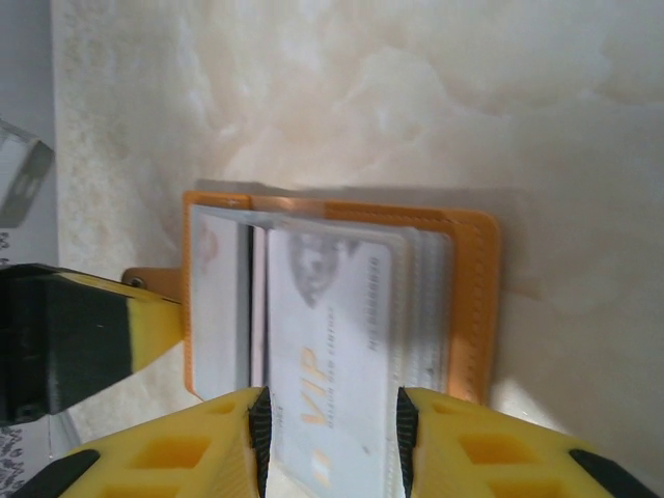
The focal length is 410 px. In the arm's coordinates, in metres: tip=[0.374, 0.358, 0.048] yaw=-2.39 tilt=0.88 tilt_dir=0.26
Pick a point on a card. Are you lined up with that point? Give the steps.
Card: pixel (332, 354)
Going straight down, the gripper lands at: (387, 384)
Gap right in the picture ~ -0.021 m
Gap up in the picture ~ 0.004 m
Picture right, in the arm's axes = (cos(yaw), sin(yaw)) = (cos(-2.39), sin(-2.39)) = (-0.731, -0.683)
Picture up, in the arm's axes = (-sin(yaw), cos(yaw)) = (0.683, -0.731)
Move = gap right * picture right + gap up * picture up = -0.021 * (-0.731, -0.683) + 0.004 * (0.683, -0.731) = (0.018, 0.011) m
Goal = tip + move = (0.374, 0.358) + (0.018, 0.011) = (0.392, 0.369) m
Length of the move = sqrt(0.018**2 + 0.011**2) = 0.021 m
Lined up (within 0.02 m)? 0.021 >= 0.02, so no
